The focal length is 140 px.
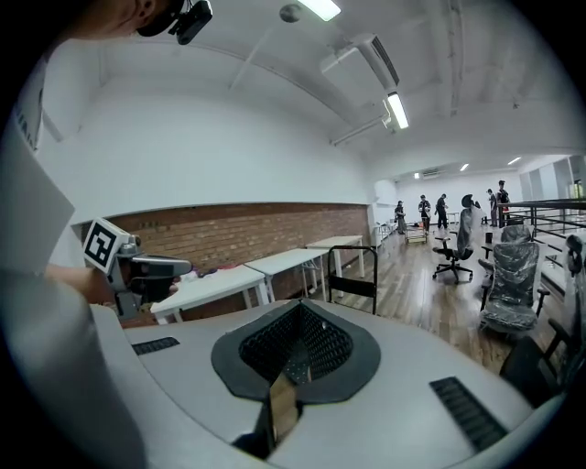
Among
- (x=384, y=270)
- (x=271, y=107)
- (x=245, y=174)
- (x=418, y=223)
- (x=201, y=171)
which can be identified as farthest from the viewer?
(x=418, y=223)

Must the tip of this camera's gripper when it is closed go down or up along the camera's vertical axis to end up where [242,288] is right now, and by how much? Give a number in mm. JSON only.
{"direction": "down", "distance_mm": 354}

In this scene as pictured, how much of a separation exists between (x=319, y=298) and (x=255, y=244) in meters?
1.200

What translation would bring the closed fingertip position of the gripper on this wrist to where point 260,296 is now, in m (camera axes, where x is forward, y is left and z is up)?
(0.919, 0.285, -0.458)

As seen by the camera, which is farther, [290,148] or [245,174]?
[290,148]

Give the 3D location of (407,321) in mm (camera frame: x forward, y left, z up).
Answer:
(1021, -1112, -891)

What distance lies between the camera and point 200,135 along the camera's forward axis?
1.124 metres

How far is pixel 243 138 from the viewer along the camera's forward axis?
4.748ft

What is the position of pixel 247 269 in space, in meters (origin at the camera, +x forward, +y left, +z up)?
(1.226, 0.461, -0.349)

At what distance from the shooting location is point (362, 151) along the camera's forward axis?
3.650 meters

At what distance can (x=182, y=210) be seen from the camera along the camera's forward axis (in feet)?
3.701

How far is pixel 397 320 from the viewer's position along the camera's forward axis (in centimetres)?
108.9

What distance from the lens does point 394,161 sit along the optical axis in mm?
3069

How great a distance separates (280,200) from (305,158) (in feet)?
3.076

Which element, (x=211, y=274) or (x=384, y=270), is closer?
(x=211, y=274)

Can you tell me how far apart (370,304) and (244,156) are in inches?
93.58

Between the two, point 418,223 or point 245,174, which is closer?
point 245,174

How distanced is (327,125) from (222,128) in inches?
88.72

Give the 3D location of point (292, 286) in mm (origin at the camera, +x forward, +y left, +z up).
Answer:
(1953, 67, -793)

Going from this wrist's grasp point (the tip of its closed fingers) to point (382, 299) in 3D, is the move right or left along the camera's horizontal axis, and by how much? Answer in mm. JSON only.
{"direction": "right", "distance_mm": 1114}

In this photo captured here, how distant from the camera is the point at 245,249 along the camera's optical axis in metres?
1.553

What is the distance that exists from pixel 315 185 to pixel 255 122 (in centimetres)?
133.7

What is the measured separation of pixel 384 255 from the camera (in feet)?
10.547

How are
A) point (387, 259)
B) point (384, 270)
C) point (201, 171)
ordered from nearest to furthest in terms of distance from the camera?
point (201, 171), point (384, 270), point (387, 259)

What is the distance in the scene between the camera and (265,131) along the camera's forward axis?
165.8 cm

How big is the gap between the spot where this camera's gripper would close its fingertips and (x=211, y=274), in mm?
1391

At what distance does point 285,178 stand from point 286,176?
3.8 centimetres
